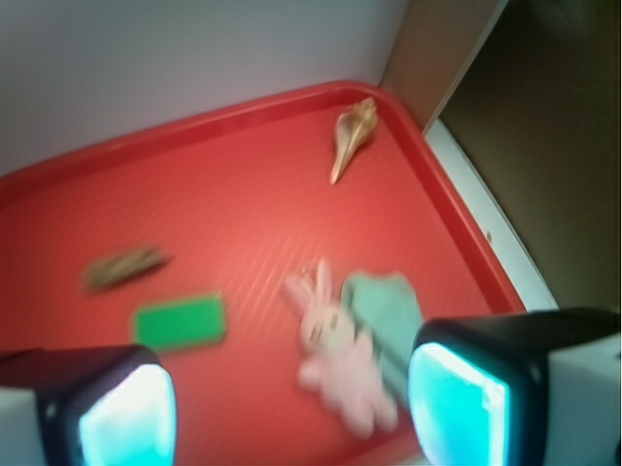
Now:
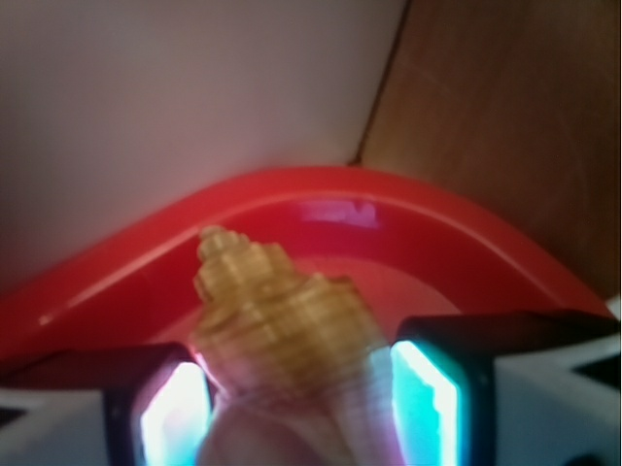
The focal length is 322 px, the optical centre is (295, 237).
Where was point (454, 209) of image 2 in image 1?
[395, 102]
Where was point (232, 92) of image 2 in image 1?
[351, 63]
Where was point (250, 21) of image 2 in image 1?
[358, 51]
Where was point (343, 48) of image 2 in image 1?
[378, 58]
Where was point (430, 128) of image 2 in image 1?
[395, 81]
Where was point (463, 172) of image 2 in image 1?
[400, 94]
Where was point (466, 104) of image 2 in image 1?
[401, 76]
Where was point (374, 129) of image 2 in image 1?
[385, 80]
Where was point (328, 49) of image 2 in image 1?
[374, 57]
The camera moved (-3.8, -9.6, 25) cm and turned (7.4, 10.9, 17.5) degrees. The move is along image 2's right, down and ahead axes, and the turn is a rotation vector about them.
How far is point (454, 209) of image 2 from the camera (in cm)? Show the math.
In image 1: (395, 102)
Lens distortion: small
Corrected for the turn = (395, 102) rotated by (-7.4, -10.9, -17.5) degrees = (293, 138)
Disparity in x = 293 - 454 = -161 px
Pixels from centre = 293 - 295 = -2 px
Depth = (focal length * move right - pixels from centre * move ahead) / disparity = (322 * (-3.8) - (-2) * 25) / (-161) = (-1223.6 - (-50)) / (-161) = -1173.6 / (-161) = 7.3 cm
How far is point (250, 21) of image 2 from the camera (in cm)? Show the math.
In image 1: (358, 51)
Lens distortion: too large to triangulate
Depth by eye ~ 5.1 cm
